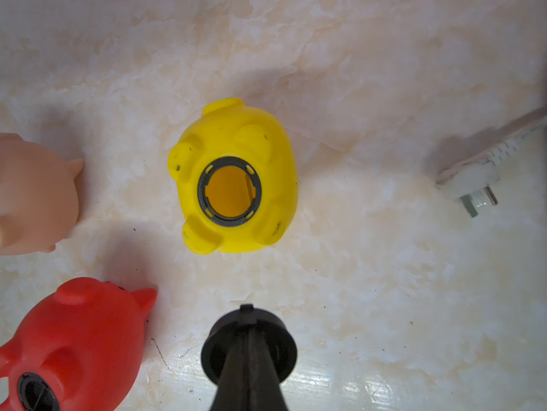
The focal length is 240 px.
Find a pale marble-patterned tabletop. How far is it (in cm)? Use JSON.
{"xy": [377, 295], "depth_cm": 22.8}
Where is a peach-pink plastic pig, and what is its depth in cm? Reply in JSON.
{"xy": [24, 192], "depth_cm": 22.7}
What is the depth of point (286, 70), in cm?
26.6
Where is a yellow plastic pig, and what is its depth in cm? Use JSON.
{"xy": [278, 174], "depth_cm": 16.8}
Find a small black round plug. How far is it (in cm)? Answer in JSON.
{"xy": [217, 354], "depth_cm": 9.5}
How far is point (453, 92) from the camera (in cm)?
22.8
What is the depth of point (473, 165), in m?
0.19
